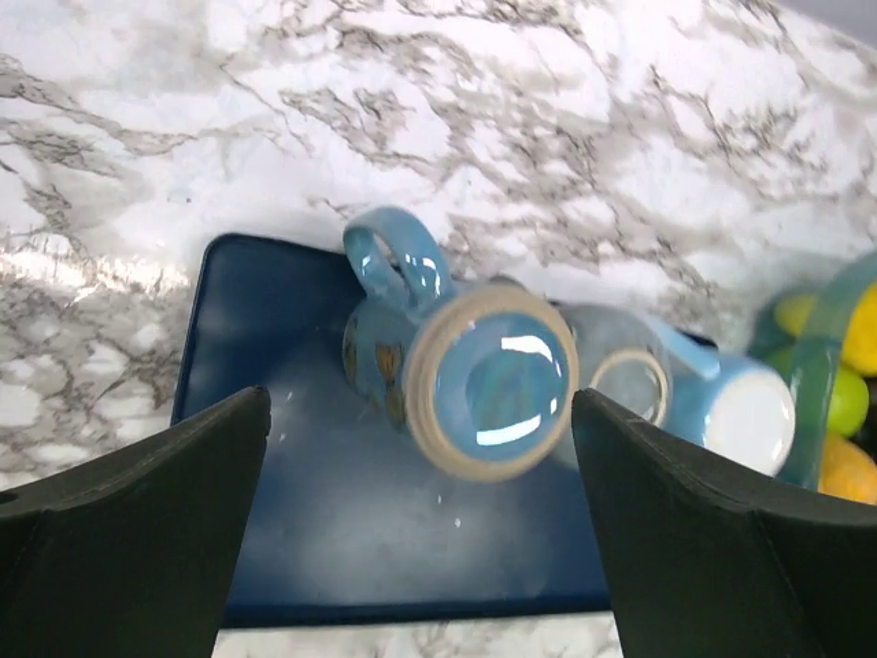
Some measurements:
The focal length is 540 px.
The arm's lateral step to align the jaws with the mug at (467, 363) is 1.7 centimeters to the right.
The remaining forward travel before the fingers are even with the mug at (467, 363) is 4.9 centimeters.
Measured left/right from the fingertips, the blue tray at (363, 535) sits 4.2 centimeters to the left.
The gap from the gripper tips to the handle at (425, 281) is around 8.4 centimeters.
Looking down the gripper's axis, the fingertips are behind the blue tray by 3.5 centimeters.
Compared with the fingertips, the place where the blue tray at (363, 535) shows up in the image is lower.
